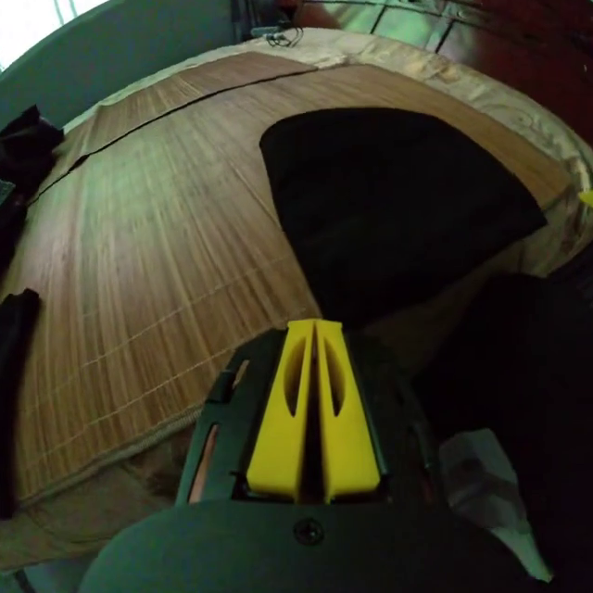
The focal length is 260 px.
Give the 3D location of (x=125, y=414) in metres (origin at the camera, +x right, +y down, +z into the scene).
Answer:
(-0.174, 0.112, 0.212)

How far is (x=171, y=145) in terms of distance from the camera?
47.8cm

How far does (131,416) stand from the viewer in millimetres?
211

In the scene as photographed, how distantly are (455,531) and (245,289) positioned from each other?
0.258 metres

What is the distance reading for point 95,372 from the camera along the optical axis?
23.6 centimetres

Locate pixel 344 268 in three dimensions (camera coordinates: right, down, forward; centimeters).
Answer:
(4.6, -2.8, 25.1)

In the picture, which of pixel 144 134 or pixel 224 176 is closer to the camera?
pixel 224 176

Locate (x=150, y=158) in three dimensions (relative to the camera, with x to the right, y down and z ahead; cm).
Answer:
(-30.3, -29.3, 46.4)

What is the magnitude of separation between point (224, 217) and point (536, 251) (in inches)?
19.32

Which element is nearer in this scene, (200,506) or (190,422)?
(200,506)

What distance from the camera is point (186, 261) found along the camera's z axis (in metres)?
0.301

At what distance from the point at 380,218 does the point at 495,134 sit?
487 millimetres

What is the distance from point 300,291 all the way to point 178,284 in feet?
0.462

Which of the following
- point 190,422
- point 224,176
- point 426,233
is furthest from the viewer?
point 224,176

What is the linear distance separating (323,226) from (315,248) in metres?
0.030

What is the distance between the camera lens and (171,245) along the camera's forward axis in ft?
1.047

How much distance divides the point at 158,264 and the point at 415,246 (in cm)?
29.8

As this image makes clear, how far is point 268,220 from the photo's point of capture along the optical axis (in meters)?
0.322

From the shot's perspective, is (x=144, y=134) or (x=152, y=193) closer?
(x=152, y=193)

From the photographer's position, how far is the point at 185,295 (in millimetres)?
276

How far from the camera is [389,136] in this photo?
0.347 m

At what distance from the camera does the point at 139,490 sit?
7.80 inches

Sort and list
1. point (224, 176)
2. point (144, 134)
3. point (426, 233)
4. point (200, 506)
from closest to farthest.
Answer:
point (200, 506) → point (426, 233) → point (224, 176) → point (144, 134)
